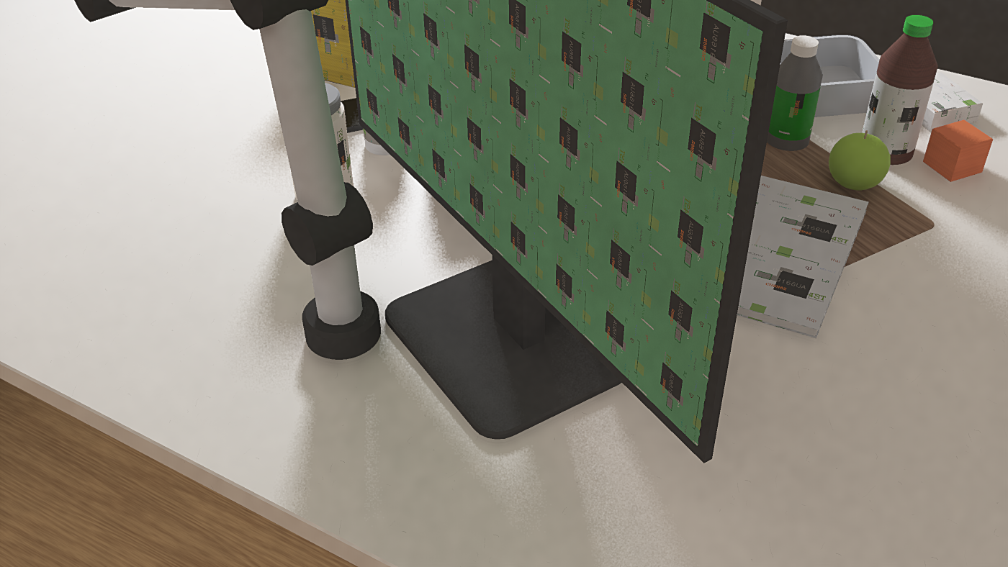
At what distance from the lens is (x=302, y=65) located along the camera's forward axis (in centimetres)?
86.9

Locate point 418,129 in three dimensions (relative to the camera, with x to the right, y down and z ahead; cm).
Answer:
(-8.3, -15.0, 104.0)

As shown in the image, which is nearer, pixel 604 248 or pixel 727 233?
pixel 727 233

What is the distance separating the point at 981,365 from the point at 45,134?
1135 mm

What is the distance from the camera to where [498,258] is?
98.7 centimetres

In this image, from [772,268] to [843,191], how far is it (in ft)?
0.635

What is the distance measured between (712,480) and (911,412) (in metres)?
0.209

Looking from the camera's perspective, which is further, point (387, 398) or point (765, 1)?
point (765, 1)

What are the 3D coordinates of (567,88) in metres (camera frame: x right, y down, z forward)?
(0.046, -0.142, 0.776)

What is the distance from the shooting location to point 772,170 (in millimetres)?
1286

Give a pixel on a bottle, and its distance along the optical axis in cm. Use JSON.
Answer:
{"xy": [795, 96], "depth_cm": 127.1}

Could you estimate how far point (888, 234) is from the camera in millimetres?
1186

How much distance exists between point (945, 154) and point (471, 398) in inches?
26.25

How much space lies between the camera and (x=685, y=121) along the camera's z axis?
67.0 centimetres

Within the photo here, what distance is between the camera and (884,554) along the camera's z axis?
0.862m

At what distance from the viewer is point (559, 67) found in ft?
2.545

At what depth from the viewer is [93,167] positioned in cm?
131.0

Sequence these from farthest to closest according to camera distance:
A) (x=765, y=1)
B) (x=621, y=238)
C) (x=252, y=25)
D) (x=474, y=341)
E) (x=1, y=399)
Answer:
(x=1, y=399), (x=765, y=1), (x=474, y=341), (x=252, y=25), (x=621, y=238)
